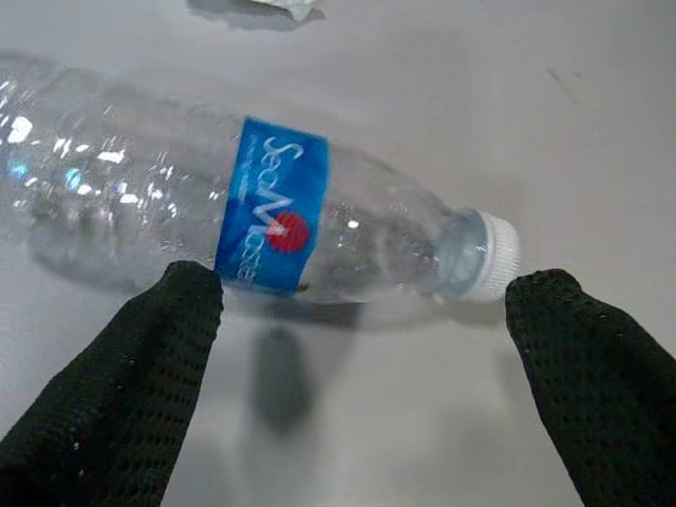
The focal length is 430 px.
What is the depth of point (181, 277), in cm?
8.6
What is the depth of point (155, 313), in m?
0.07
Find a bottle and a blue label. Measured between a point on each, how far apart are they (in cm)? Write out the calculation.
Bottle: pixel (120, 176), depth ≈ 12.3 cm
Blue label: pixel (280, 174), depth ≈ 11.6 cm
Difference across the image ≈ 4.6 cm
Depth difference = 12.3 − 11.6 = 0.7 cm
Total distance = √(difference across the image² + depth difference²) = √(4.6² + 0.7²) = 4.7 cm
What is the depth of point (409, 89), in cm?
20.8
